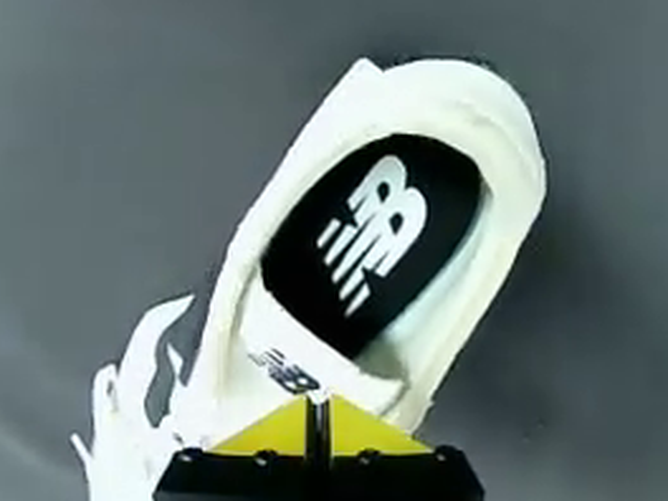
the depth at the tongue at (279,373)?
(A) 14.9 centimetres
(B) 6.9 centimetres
(A)
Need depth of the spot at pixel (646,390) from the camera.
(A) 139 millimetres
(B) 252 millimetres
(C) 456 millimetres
(B)
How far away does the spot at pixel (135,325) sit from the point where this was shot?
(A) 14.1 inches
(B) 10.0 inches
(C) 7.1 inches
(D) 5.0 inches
(B)
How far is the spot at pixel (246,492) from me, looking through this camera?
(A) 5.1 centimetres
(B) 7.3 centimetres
(B)
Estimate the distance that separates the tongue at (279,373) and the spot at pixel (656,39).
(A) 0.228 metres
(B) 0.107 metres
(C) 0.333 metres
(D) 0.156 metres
(A)
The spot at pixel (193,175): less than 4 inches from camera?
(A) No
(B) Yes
(A)
